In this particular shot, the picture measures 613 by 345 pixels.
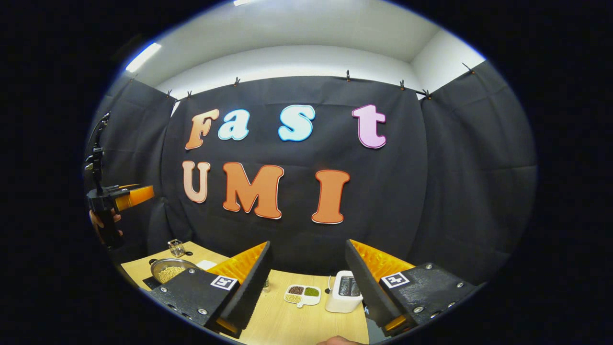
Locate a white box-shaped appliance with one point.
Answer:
(344, 297)

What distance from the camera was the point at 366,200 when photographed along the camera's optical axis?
2.243 feet

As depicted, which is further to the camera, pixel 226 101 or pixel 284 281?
pixel 226 101

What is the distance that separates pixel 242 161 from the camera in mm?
760

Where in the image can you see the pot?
[168,270]

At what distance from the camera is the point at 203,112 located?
2.682 ft

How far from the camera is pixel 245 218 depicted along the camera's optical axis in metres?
0.758

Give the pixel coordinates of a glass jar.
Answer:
(176, 247)

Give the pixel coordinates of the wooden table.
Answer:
(282,321)

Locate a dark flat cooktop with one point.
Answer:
[147,282]

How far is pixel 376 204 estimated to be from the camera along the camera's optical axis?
0.671 metres

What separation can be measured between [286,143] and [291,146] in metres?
0.031

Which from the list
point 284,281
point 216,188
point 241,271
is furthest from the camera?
point 216,188

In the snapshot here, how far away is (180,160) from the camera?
2.702ft

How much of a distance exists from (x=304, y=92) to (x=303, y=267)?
3.661 ft

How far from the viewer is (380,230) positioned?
0.665 m

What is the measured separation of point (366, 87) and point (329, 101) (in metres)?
0.250

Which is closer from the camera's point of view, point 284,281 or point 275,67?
point 284,281

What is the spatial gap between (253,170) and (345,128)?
1.702 ft

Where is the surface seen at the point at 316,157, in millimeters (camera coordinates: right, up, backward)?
(44, 100, -712)

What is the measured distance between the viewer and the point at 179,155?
826 millimetres

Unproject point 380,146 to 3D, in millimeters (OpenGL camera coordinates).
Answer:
(359, 166, -678)
